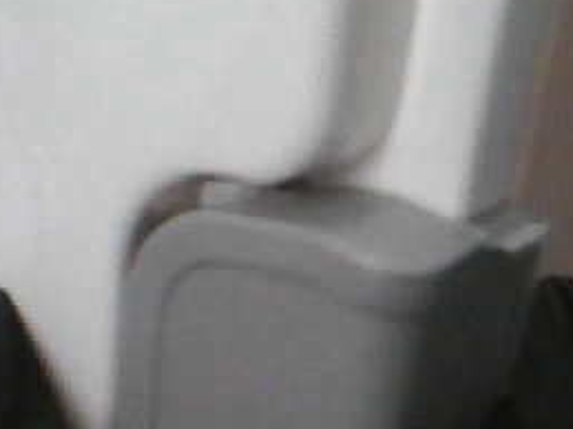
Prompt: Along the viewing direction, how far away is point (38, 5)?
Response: 9.7 cm

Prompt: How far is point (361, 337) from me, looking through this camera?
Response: 8.0 cm

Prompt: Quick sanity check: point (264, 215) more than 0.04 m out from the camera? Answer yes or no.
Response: yes

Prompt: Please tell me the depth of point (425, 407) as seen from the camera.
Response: 8.5 cm

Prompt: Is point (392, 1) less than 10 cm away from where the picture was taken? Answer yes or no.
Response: yes

